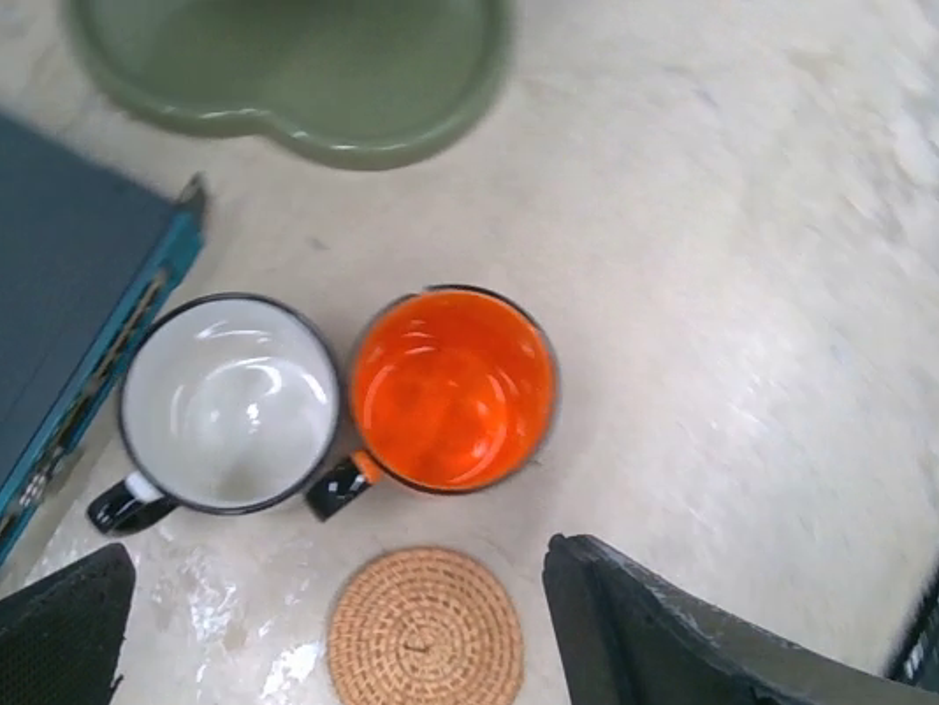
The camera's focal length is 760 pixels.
What direction, left or right, puts the gripper in line with the white mug at (232,403)?
left
How much more forward travel do the fingers need to be level with the white mug at (232,403)? Give it in cm.
about 13.5 cm
